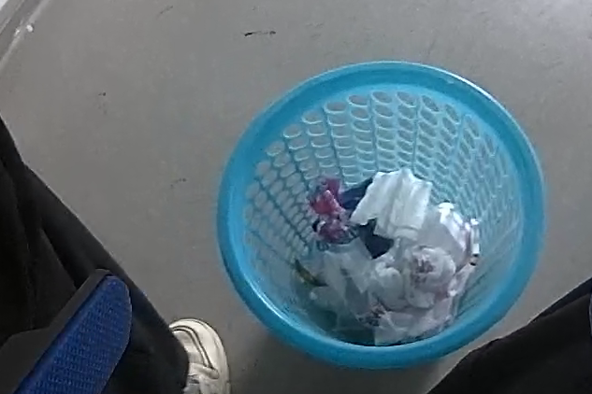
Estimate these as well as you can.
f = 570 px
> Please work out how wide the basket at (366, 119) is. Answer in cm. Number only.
26.9
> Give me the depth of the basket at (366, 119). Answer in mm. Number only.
576
